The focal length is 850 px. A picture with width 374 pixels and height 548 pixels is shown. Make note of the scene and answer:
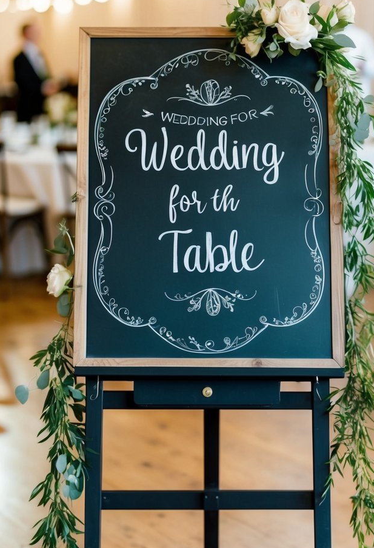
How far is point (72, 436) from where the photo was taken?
1752 mm

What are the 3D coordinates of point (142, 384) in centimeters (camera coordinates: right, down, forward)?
(-9, 22, 169)

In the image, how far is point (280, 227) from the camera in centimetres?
171

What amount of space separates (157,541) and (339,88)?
1.36 m

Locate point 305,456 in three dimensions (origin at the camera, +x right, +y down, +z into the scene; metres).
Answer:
(0.41, 0.62, 2.88)

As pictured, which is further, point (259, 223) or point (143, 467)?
point (143, 467)

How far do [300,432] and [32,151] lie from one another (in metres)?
3.26

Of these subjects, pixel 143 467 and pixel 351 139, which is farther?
pixel 143 467

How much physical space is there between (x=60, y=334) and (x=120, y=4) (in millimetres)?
9197

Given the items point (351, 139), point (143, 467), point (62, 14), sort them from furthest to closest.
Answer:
point (62, 14)
point (143, 467)
point (351, 139)

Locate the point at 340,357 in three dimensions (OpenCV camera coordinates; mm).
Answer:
(304, 164, 1661)

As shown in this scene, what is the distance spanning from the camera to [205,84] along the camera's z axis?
1.70 meters

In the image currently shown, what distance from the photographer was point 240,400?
169 centimetres

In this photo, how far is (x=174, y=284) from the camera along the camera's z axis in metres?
1.70

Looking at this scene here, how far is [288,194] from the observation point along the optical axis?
1.70 metres

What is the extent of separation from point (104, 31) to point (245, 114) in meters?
0.33

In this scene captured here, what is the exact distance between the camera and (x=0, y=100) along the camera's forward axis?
1037 centimetres

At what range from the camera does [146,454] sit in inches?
115

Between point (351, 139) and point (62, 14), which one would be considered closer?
point (351, 139)

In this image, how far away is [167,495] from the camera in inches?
70.9

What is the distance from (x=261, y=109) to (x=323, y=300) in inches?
15.9

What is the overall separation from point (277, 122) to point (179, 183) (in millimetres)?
232

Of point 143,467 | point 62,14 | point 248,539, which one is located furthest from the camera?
point 62,14
